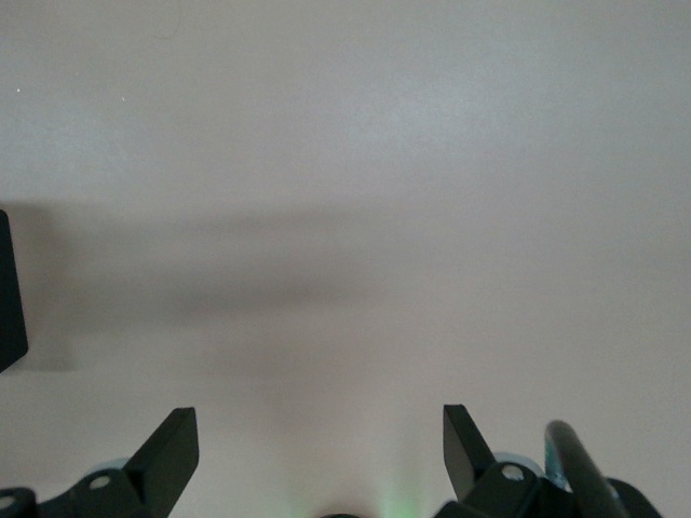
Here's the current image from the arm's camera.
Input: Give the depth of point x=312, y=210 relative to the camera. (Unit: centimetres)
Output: About 57.1 centimetres.
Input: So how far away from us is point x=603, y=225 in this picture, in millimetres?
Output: About 562 millimetres.
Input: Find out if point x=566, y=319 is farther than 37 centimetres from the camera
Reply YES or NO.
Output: YES.
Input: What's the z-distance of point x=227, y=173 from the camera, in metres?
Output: About 0.563 metres.
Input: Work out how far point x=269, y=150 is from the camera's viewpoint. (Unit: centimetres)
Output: About 55.4 centimetres.
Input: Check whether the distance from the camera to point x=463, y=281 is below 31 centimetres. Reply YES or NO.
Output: NO.
